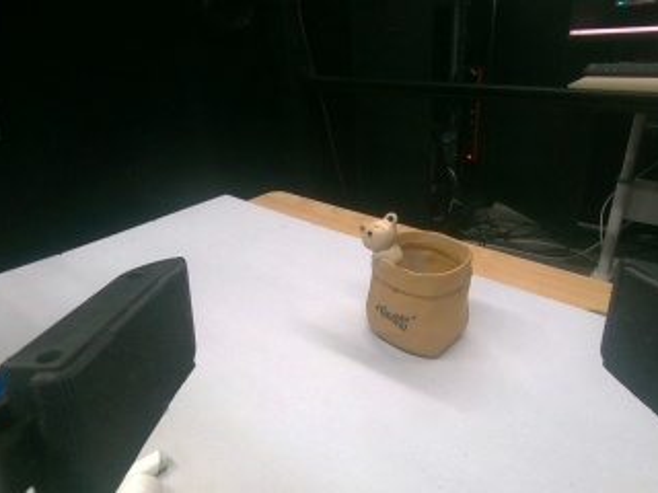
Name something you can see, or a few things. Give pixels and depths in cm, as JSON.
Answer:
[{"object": "cup", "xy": [418, 294], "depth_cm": 32.3}]

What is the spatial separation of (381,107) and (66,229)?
3.305ft

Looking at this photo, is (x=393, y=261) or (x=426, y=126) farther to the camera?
(x=426, y=126)

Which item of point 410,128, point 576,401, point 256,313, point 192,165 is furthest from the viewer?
point 410,128

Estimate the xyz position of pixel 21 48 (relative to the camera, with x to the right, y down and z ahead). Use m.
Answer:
(-0.675, -0.437, 1.005)

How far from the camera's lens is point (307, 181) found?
5.293 feet

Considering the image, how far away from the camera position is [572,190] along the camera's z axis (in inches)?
66.53

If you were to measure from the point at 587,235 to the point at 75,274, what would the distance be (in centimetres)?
178.4

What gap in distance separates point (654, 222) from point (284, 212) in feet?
4.714

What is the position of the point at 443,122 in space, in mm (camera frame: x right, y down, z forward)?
(534, -581, 2064)

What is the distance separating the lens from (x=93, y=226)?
1.197 metres

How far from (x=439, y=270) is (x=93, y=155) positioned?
1.073 metres

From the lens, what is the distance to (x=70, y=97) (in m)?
1.092

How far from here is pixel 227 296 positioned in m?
0.453

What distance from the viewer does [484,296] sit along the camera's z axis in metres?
0.420

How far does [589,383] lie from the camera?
31.1 cm

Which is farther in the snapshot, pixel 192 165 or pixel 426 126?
pixel 426 126

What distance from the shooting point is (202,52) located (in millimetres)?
1311
